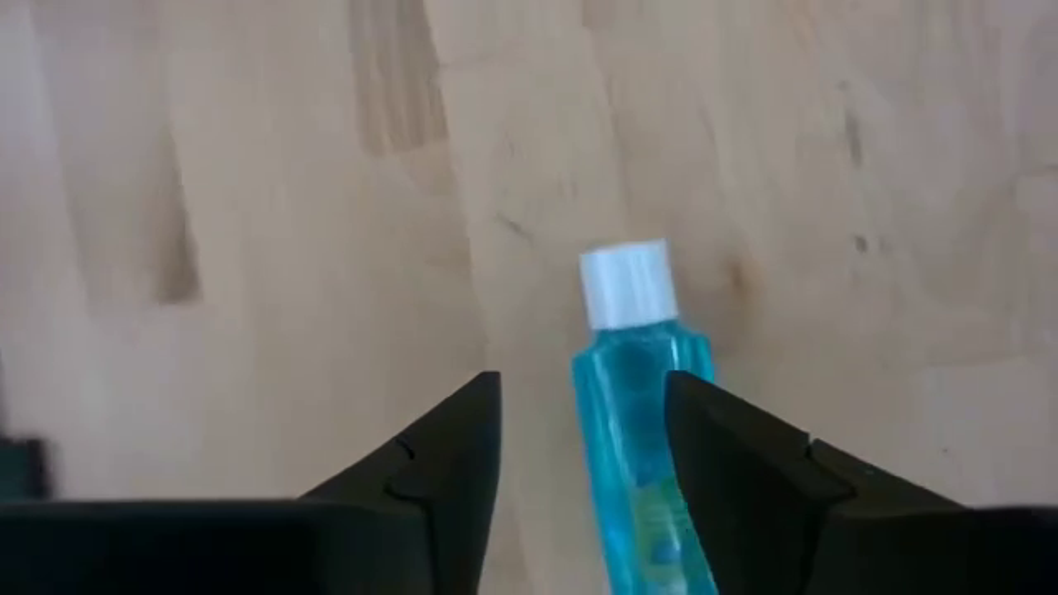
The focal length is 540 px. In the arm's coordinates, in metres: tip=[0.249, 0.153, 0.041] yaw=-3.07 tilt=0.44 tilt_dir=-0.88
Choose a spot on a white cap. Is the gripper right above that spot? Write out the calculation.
White cap: pixel (625, 275)
Spot straight below the gripper: (600, 376)
Gap right in the image ≈ 0.006 m
Gap up in the image ≈ 0.025 m
Image right, in the arm's axes = (cos(yaw), sin(yaw)) = (cos(-3.07), sin(-3.07)) = (-0.997, -0.072)
Image up, in the arm's axes = (-sin(yaw), cos(yaw)) = (0.072, -0.997)
Move = gap right × image right + gap up × image up = 0.006 × (-0.997, -0.072) + 0.025 × (0.072, -0.997) = (-0.004, -0.025) m
Target = tip + move = (0.249, 0.153) + (-0.004, -0.025) = (0.245, 0.128) m
Length of the move = √((-0.004)² + (-0.025)²) = 0.025 m
Lined up (within 0.02 m)? 0.025 ≥ 0.02, so no
